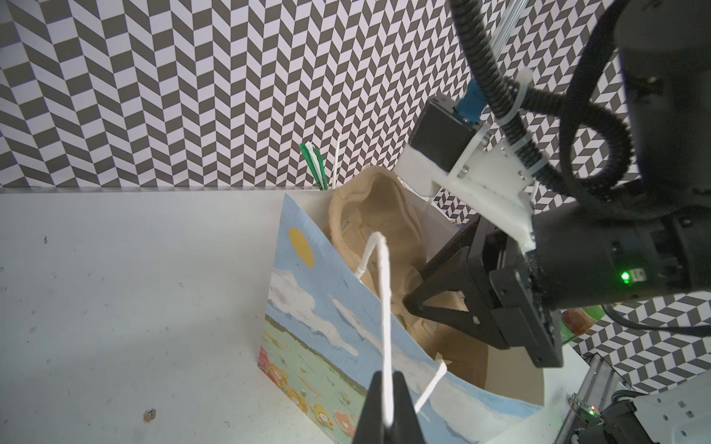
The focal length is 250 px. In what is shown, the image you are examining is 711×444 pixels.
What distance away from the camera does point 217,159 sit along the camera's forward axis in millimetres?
512

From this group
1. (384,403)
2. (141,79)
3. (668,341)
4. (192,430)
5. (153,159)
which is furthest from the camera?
(668,341)

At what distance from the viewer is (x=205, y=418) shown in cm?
28.1

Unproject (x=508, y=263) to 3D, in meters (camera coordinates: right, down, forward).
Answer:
(0.066, 0.010, 0.129)

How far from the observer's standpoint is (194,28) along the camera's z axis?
0.39 metres

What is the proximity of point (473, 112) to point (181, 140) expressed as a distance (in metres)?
0.55

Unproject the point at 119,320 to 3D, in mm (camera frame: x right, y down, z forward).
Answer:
(-332, 93, 313)

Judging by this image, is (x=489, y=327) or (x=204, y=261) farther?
(x=204, y=261)

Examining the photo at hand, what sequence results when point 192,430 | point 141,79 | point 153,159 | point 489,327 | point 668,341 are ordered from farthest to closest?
point 668,341 > point 153,159 > point 141,79 > point 192,430 > point 489,327

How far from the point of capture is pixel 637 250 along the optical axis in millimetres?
114

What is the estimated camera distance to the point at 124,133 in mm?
414

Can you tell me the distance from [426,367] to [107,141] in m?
0.59

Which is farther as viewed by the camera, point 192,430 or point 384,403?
point 192,430

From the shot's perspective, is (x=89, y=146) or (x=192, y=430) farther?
(x=89, y=146)

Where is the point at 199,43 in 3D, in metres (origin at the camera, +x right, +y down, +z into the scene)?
(-0.292, -0.298, 0.398)

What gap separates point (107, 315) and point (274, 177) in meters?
0.39

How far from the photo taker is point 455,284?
0.16 meters

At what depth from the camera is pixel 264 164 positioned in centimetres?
57.5

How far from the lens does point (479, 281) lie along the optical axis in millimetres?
146

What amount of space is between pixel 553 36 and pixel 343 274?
0.88m

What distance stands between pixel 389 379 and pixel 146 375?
36.3cm

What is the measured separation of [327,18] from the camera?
1.549 ft

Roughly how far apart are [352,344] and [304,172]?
22.25 inches
